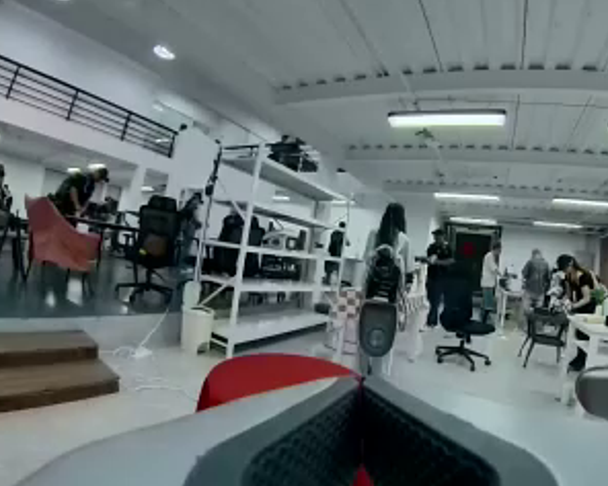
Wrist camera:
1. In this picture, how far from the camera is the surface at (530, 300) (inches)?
177.5in.
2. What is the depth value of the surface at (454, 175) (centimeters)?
484.8cm.
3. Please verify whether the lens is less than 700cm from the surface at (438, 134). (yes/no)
Yes.
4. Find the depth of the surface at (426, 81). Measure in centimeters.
243.1cm.
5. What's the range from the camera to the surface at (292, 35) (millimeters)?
2366mm.
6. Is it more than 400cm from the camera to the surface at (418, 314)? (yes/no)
No.
